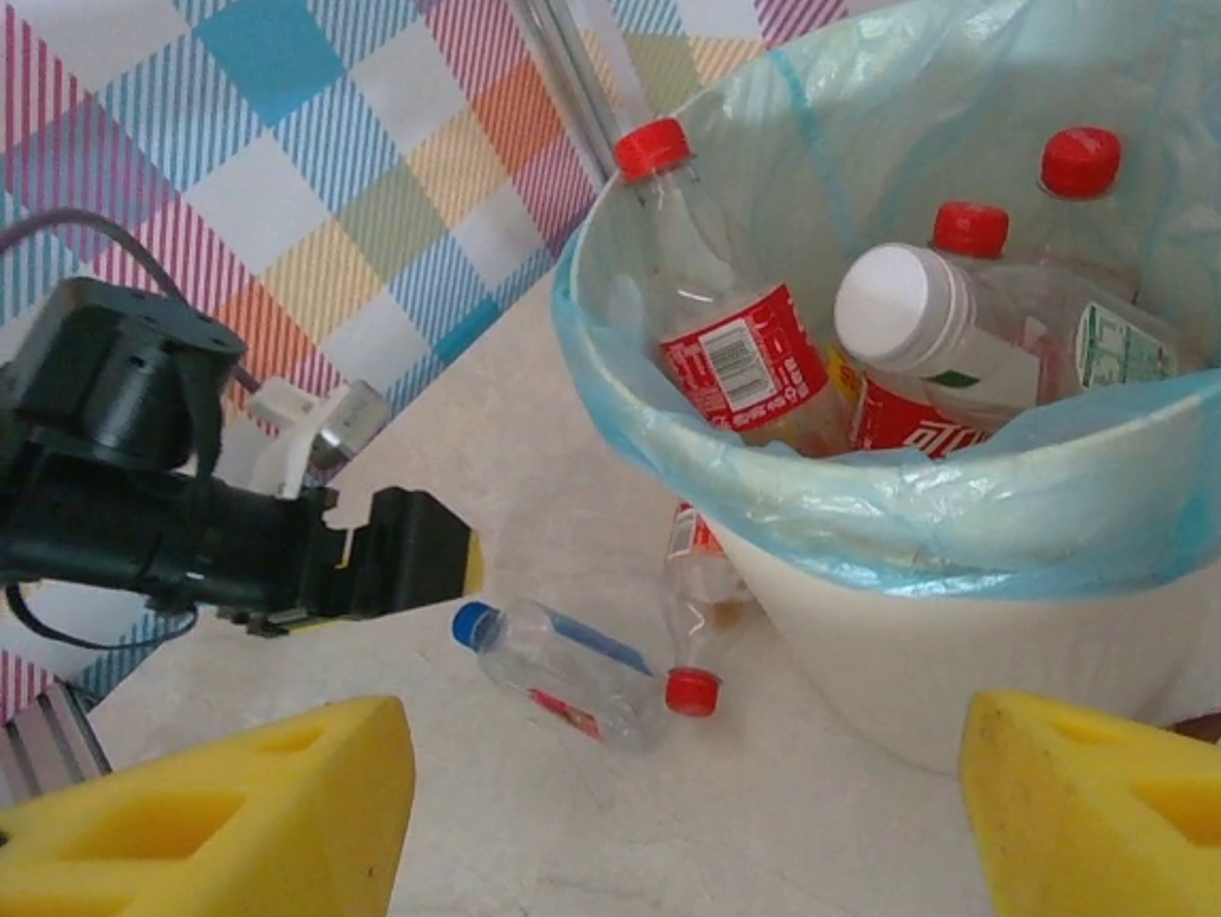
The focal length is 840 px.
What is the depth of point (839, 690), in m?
0.418
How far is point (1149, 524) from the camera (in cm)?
21.7
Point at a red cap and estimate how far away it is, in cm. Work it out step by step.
Pixel: (1079, 162)
Opposite edges: (1080, 128), (1080, 196)
Span in the image = 196 − 128 = 68 px
Actual span ≈ 2.8 cm
Depth = focal length × actual span / span in the image = 840 × 2.8 / 68 = 34.6 cm
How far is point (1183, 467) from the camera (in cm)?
20.5
